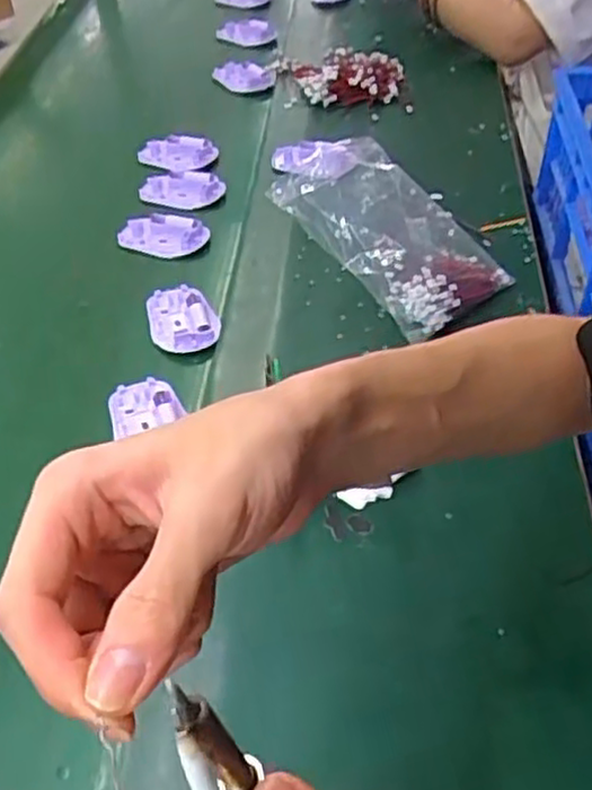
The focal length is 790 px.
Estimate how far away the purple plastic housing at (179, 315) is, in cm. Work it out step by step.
Endpoints: (147, 319), (219, 319)
Real span ≈ 6.9 cm
Apparent span = 219 - 147 = 72 px
Distance from the camera = focal length × real span / apparent span = 790 × 6.9 / 72 = 75.7 cm
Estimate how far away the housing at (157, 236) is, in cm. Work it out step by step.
Endpoints: (120, 229), (207, 243)
Real span ≈ 9.5 cm
Apparent span = √((207 - 120)² + (243 - 229)²) = 88 px
Distance from the camera = focal length × real span / apparent span = 790 × 9.5 / 88 = 85.3 cm
